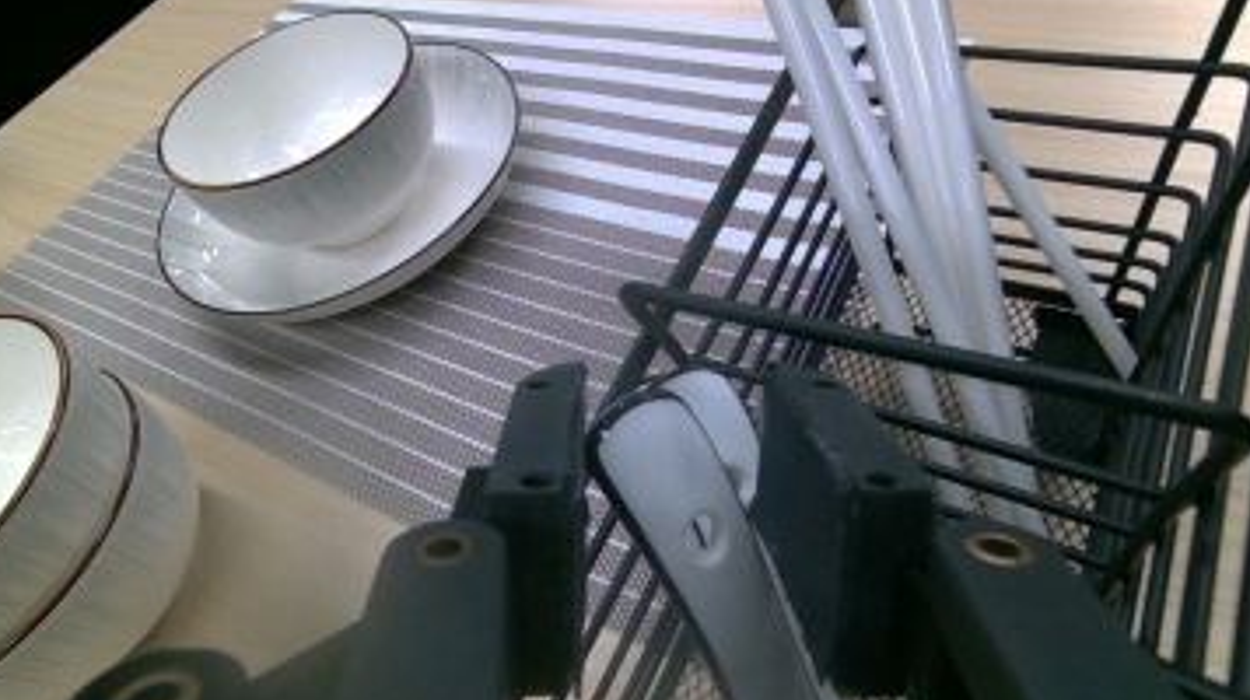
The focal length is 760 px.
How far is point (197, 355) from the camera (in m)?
0.347
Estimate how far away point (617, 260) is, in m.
0.316
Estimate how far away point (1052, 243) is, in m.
0.170
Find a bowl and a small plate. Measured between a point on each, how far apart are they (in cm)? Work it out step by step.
Bowl: at (295, 131), depth ≈ 34.9 cm
Small plate: at (239, 278), depth ≈ 35.3 cm
Difference across the image ≈ 7.3 cm
Depth difference = 35.3 - 34.9 = 0.4 cm
Straight-line distance = sqrt(difference across the image^2 + depth difference^2) = sqrt(7.3^2 + 0.4^2) = 7.3 cm
